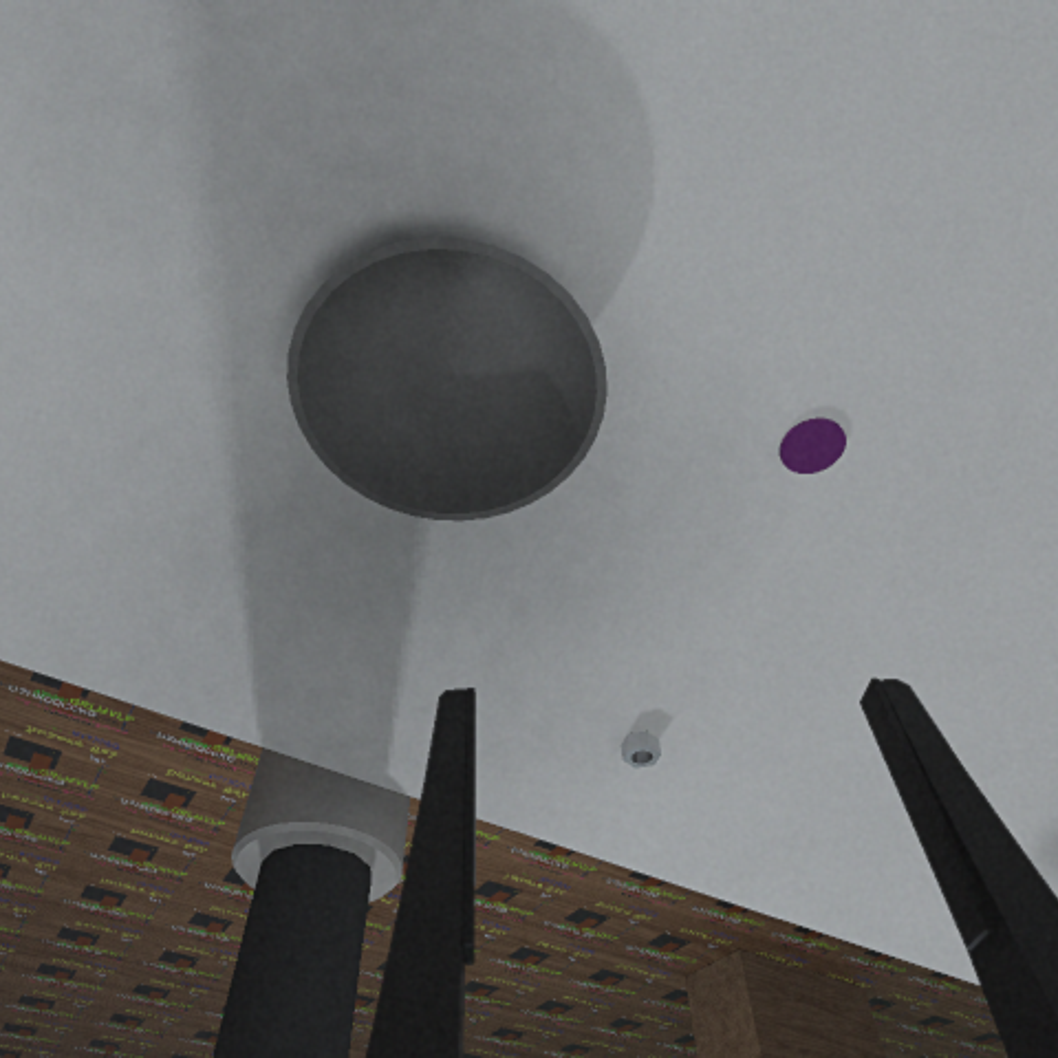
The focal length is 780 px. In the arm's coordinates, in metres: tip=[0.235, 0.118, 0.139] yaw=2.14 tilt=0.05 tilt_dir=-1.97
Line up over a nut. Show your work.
Nut: pixel (640, 750)
Going straight down, the gripper lands at: (602, 347)
Error right in the image ≈ 0.032 m
Error up in the image ≈ -0.200 m
Image right, in the arm's axes = (cos(yaw), sin(yaw)) = (cos(2.14), sin(2.14)) = (-0.539, 0.842)
Image up, in the arm's axes = (-sin(yaw), cos(yaw)) = (-0.842, -0.539)
Move = error right × image right + error up × image up = 0.032 × (-0.539, 0.842) + (-0.200) × (-0.842, -0.539) = (0.151, 0.135) m
New position = tip + move = (0.235, 0.118) + (0.151, 0.135) = (0.386, 0.253) m
Distance to move = √(0.151² + 0.135²) = 0.203 m
Lined up before moving (within 0.02 m)? 0.203 ≥ 0.02, so no
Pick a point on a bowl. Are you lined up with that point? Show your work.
Bowl: pixel (446, 380)
Going straight down, the gripper lands at: (602, 347)
Error right in the image ≈ -0.049 m
Error up in the image ≈ -0.009 m
Image right, in the arm's axes = (cos(yaw), sin(yaw)) = (cos(2.14), sin(2.14)) = (-0.539, 0.842)
Image up, in the arm's axes = (-sin(yaw), cos(yaw)) = (-0.842, -0.539)
Move = error right × image right + error up × image up = -0.049 × (-0.539, 0.842) + (-0.009) × (-0.842, -0.539) = (0.034, -0.036) m
New position = tip + move = (0.235, 0.118) + (0.034, -0.036) = (0.269, 0.082) m
Distance to move = √(0.034² + (-0.036)²) = 0.050 m
Lined up (within 0.02 m)? 0.050 ≥ 0.02, so no
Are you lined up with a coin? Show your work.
Coin: pixel (812, 446)
Going straight down, the gripper lands at: (602, 347)
Error right in the image ≈ 0.074 m
Error up in the image ≈ -0.035 m
Image right, in the arm's axes = (cos(yaw), sin(yaw)) = (cos(2.14), sin(2.14)) = (-0.539, 0.842)
Image up, in the arm's axes = (-sin(yaw), cos(yaw)) = (-0.842, -0.539)
Move = error right × image right + error up × image up = 0.074 × (-0.539, 0.842) + (-0.035) × (-0.842, -0.539) = (-0.010, 0.081) m
New position = tip + move = (0.235, 0.118) + (-0.010, 0.081) = (0.225, 0.199) m
Distance to move = √((-0.010)² + 0.081²) = 0.082 m
Lined up (within 0.02 m)? 0.082 ≥ 0.02, so no
